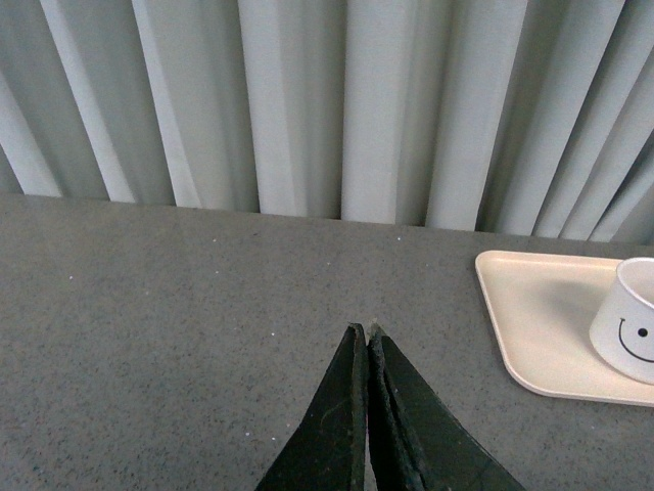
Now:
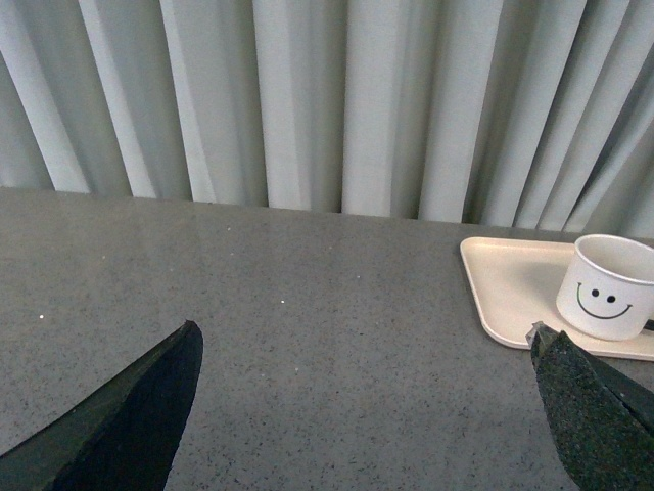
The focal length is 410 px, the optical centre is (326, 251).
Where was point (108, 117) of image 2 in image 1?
[77, 113]
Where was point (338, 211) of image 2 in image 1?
[337, 217]
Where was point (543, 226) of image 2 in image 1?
[566, 235]
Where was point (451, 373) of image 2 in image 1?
[471, 431]
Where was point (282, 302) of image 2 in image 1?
[272, 334]
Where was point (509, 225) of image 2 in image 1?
[528, 233]
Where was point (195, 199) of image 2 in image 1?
[178, 204]
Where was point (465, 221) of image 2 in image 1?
[479, 228]
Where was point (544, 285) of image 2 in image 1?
[573, 311]
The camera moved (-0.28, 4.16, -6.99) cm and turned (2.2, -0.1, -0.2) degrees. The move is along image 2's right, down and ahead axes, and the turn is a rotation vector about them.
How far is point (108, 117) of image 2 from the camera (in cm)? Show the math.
Match in image 1: (77, 113)
Lens distortion: small
Without the rotation = (77, 113) rotated by (-2.2, 0.1, 0.2) degrees = (81, 130)
Parallax in x = 81 - 108 = -27 px
Pixels from centre = 81 - 326 = -245 px
Depth = (focal length · move right - pixels from centre · move ahead) / parallax = (410 · (-0.28) - (-245) · (-6.99)) / (-27) = (-114.8 - 1712.55) / (-27) = -1827.35 / (-27) = 67.7 cm
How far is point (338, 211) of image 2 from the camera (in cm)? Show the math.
Match in image 1: (337, 217)
Lens distortion: small
Without the rotation = (337, 217) rotated by (-2.2, 0.1, 0.2) degrees = (338, 233)
Parallax in y = 233 - 211 = 22 px
Pixels from centre = 233 - 251 = -18 px
Depth = (focal length · move down - pixels from centre · move ahead) / parallax = (410 · 4.16 - (-18) · (-6.99)) / 22 = (1705.6 - 125.82) / 22 = 1579.78 / 22 = 71.8 cm
